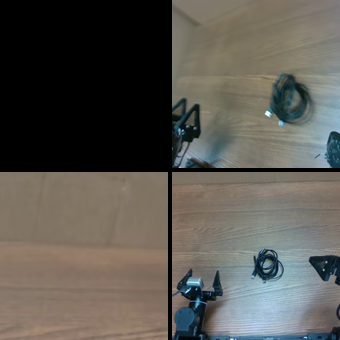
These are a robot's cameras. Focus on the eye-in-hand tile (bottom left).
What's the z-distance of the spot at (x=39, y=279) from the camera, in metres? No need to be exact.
~0.52 m

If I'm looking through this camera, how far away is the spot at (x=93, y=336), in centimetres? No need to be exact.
~42 cm

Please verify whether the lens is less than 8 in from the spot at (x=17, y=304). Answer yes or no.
no

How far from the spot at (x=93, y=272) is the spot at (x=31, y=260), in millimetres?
~100 mm

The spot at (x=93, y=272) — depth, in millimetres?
~575 mm

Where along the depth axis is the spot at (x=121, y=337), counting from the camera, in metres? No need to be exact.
~0.43 m

